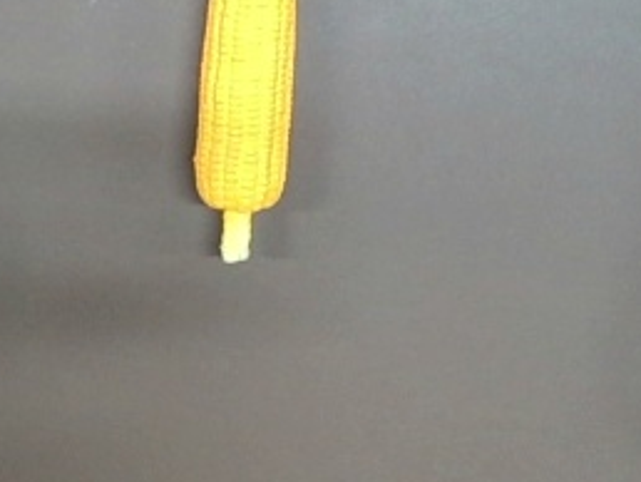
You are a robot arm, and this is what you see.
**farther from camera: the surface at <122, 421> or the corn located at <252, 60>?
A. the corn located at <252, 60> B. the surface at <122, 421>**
B

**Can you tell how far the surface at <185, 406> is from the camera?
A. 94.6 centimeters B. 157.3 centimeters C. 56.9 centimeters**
C

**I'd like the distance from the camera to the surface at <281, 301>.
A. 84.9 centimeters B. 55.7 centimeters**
B

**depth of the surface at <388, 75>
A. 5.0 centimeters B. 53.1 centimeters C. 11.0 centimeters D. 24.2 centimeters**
B

